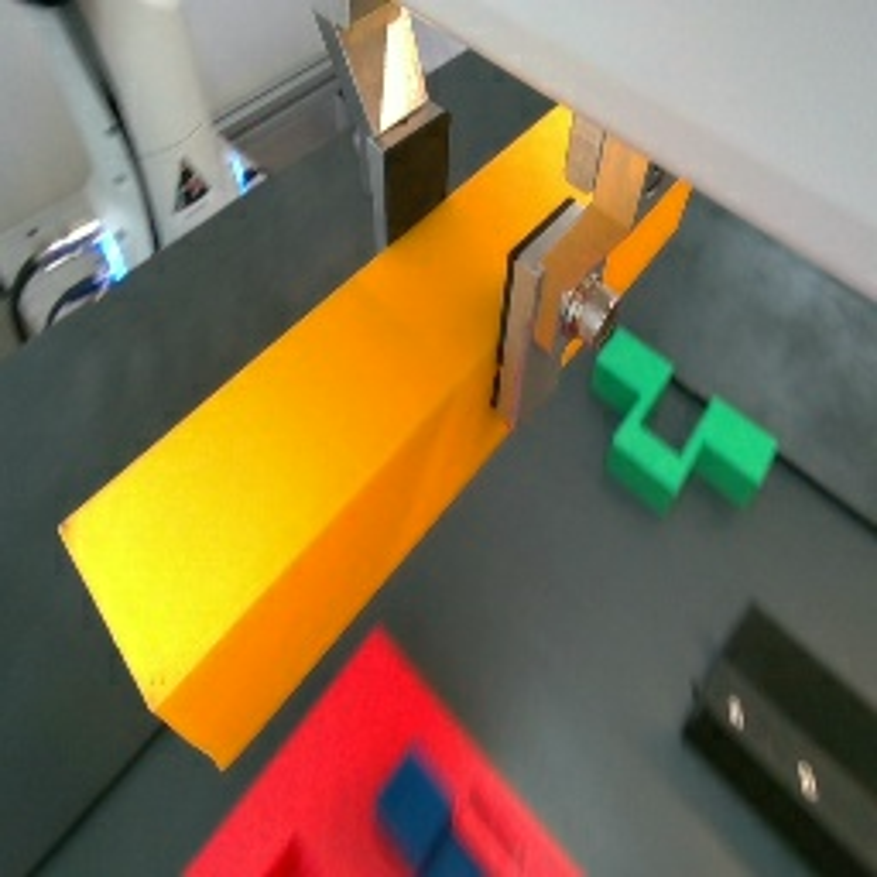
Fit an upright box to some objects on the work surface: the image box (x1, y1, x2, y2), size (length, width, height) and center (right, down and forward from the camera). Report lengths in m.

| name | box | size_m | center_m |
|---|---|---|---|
| green plastic block | [593, 329, 778, 514] | [0.161, 0.106, 0.030] | [0.206, 0.002, 0.490] |

